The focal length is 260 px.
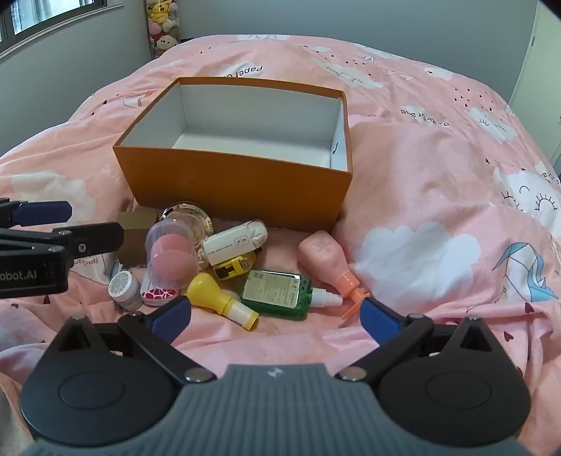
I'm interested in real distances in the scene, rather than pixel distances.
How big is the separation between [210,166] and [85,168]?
232 mm

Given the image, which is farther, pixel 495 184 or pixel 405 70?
pixel 405 70

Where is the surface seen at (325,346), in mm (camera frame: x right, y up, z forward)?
(48, -108, 242)

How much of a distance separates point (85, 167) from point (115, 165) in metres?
0.05

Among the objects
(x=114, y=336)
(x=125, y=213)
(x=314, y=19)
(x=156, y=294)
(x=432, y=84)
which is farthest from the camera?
(x=314, y=19)

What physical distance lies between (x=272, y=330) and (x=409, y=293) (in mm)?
157

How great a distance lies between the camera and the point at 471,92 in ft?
2.35

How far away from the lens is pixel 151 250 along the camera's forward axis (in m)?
0.28

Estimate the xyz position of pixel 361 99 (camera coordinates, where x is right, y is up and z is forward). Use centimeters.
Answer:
(21.2, 34.3, 56.9)

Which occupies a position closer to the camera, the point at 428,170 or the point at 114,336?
the point at 114,336

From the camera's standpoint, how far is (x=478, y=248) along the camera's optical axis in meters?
0.22

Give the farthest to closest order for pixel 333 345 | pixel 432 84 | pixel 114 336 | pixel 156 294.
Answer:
pixel 432 84 > pixel 156 294 > pixel 333 345 > pixel 114 336

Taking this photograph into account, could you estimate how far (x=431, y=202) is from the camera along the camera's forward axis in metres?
0.26

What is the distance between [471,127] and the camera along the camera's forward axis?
58.8cm

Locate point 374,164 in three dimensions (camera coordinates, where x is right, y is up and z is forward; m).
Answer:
(0.138, 0.102, 0.342)

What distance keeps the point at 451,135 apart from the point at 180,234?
46.8 centimetres

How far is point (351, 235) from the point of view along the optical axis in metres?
0.31

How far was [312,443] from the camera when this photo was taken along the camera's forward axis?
0.04 metres

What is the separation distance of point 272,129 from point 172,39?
200.2 cm

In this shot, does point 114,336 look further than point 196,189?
No

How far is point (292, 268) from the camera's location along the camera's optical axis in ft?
1.07

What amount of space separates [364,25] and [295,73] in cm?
161.9

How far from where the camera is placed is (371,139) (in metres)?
0.38
